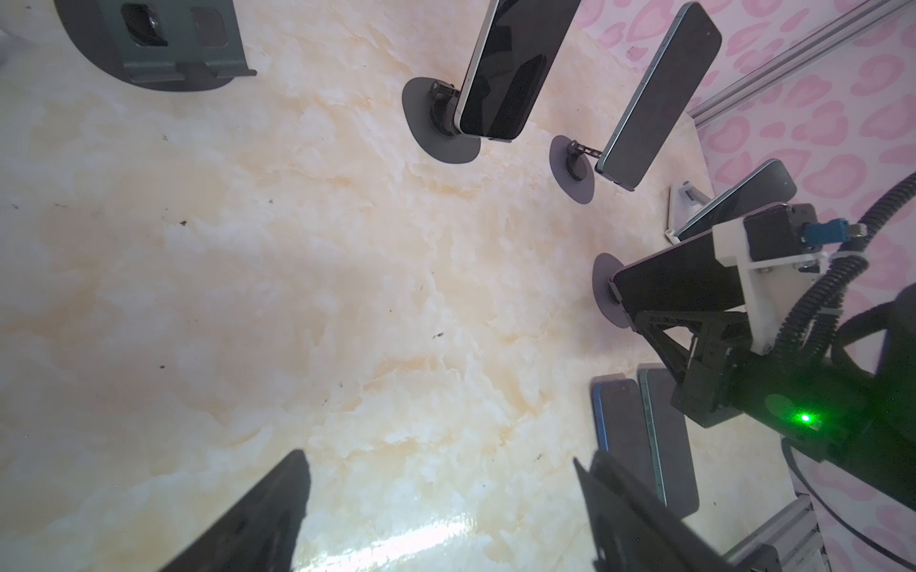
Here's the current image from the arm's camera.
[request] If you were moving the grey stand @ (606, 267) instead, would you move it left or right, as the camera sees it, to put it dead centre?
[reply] Left.
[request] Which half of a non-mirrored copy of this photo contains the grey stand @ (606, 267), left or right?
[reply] Right.
